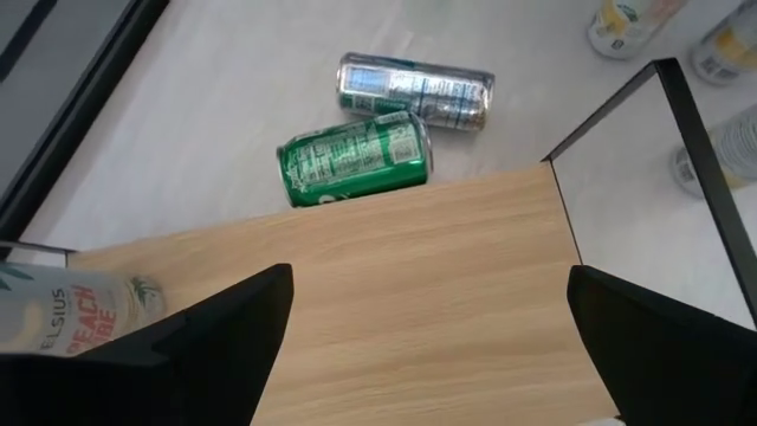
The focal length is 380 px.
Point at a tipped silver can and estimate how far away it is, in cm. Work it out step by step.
Position in the image: (413, 90)
Edges: (338, 81), (490, 103)
Size in pixels = sqrt((490 - 338)^2 + (103 - 81)^2) = 154 px
Real size: about 13.4 cm
Distance = focal length * real size / size in pixels = 380 * 13.4 / 154 = 33.1 cm
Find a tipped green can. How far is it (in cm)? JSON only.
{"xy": [353, 159], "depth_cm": 30.2}
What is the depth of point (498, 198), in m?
0.308
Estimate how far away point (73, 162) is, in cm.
37.5
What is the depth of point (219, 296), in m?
0.083
